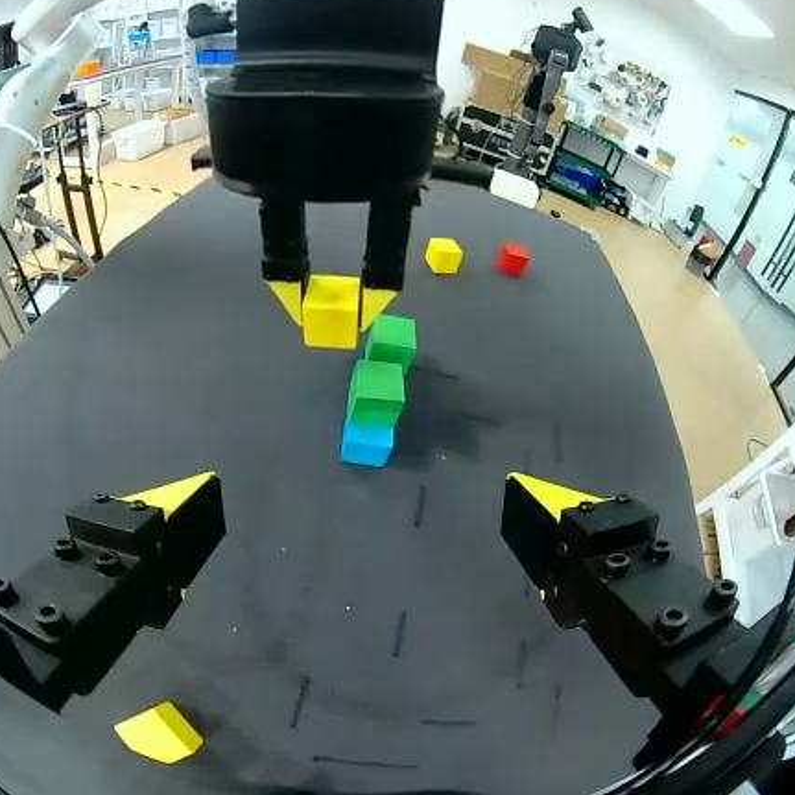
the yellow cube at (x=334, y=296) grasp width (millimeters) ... 30
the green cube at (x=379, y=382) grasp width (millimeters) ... 33
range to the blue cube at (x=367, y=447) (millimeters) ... 244
